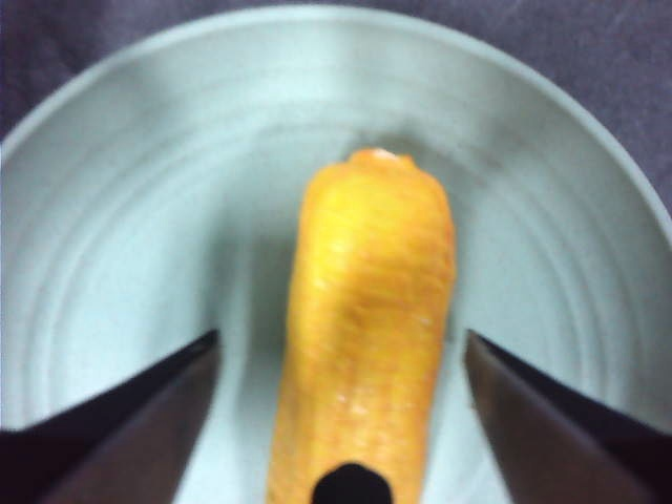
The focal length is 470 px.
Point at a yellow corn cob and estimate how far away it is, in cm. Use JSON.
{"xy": [374, 275], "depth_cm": 10.2}
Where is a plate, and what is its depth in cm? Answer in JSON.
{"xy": [154, 177], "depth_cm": 13.3}
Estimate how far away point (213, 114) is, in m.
0.129
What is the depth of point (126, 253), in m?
0.137
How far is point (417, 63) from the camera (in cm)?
12.1
